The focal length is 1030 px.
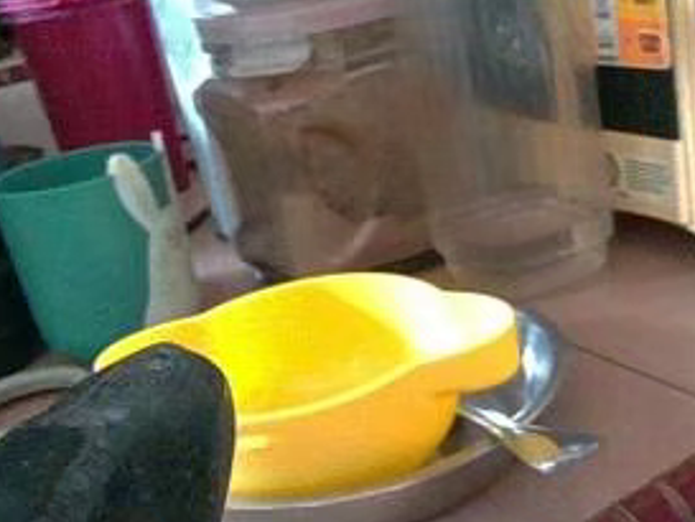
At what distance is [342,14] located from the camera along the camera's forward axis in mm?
502

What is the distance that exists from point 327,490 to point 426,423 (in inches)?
1.46

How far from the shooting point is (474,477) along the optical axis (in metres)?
0.329

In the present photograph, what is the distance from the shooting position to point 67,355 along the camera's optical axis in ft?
1.678

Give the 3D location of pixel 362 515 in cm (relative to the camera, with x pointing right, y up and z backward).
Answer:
(0.5, -8.0, -31.9)

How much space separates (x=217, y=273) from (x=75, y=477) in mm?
529

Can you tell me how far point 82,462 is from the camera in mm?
73

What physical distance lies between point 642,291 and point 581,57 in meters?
0.113

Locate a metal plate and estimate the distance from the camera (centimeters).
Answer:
[423,485], 31.7 centimeters

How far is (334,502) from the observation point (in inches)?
12.34

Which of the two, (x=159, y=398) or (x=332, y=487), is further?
(x=332, y=487)

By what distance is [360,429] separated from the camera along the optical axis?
0.310 m

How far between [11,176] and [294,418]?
10.93 inches

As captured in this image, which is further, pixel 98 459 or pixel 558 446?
pixel 558 446

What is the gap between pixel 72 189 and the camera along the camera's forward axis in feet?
1.544

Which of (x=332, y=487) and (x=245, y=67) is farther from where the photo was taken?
(x=245, y=67)

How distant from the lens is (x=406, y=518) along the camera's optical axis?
1.066 ft

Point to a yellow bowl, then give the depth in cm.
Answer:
(309, 370), 38.7 cm

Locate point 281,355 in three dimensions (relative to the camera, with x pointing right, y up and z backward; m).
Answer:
(-0.024, -0.036, -0.388)
